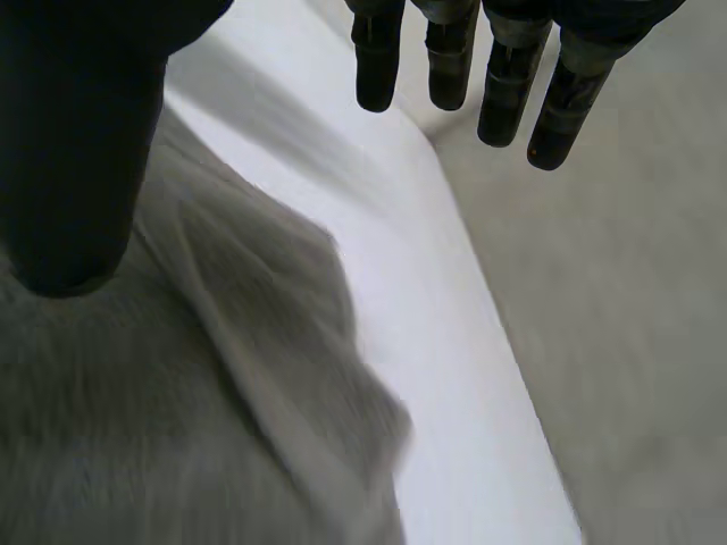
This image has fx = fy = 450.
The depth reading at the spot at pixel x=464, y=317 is 496 millimeters.
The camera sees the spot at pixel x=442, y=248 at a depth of 537 millimeters.
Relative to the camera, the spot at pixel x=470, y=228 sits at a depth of 741 millimeters.
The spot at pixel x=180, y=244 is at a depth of 204 millimeters.
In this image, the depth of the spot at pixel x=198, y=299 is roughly 202 millimeters.
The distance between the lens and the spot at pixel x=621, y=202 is 606 millimeters.
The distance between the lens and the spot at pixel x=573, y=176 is 666 millimeters.
